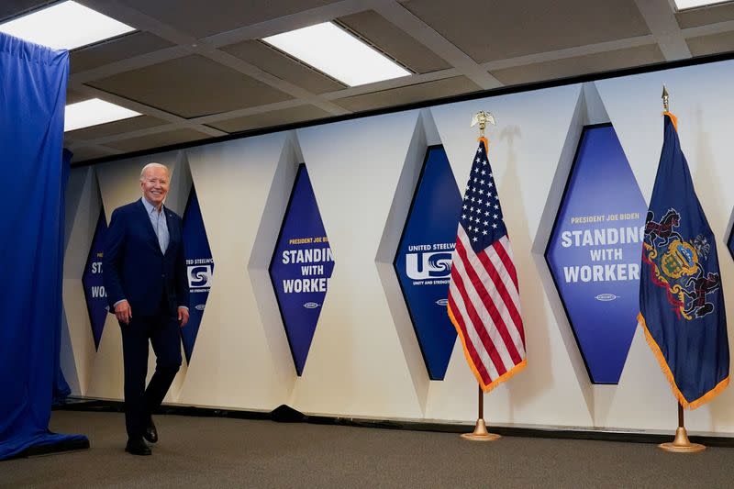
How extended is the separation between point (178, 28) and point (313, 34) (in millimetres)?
887

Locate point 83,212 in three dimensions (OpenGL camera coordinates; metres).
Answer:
(-3.27, 0.37, -8.69)

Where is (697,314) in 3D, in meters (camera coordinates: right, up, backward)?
(2.13, -0.45, -4.84)

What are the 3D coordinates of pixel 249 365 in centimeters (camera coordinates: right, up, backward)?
(-114, -117, -725)

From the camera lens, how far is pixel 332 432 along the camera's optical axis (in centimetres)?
575

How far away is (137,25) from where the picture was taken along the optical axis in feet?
15.7

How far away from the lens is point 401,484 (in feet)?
11.9

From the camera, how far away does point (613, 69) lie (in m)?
5.62

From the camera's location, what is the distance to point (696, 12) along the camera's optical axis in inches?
179

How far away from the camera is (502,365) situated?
215 inches

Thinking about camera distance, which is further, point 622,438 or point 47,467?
point 622,438

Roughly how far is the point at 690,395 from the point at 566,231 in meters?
1.69

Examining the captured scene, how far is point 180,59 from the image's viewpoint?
212 inches

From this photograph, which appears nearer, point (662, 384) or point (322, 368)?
point (662, 384)

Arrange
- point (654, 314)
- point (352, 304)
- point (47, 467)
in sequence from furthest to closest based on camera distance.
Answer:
point (352, 304) > point (654, 314) > point (47, 467)

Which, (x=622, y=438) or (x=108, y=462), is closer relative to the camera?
(x=108, y=462)

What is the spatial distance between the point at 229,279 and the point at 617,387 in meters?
3.80

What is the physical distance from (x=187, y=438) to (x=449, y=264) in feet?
8.51

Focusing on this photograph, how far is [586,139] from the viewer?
6.11 metres

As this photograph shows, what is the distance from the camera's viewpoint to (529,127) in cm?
604

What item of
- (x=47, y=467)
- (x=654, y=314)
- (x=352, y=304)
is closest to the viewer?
(x=47, y=467)

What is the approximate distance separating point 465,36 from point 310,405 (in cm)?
357

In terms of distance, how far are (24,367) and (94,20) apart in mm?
2206
